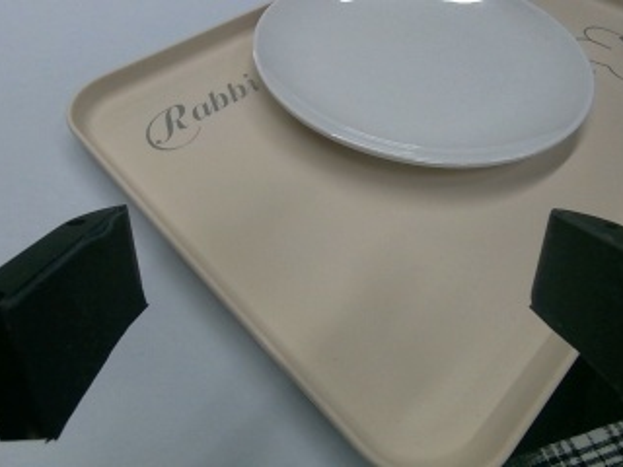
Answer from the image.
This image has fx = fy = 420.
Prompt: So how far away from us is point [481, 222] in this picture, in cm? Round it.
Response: 22 centimeters

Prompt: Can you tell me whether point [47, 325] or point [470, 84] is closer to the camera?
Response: Point [47, 325]

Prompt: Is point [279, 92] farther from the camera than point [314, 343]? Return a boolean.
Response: True

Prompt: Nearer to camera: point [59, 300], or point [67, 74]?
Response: Point [59, 300]

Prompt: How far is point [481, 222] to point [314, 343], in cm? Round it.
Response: 11 centimeters

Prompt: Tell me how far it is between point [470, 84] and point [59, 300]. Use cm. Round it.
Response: 27 centimeters

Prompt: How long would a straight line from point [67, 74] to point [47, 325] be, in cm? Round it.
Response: 27 centimeters

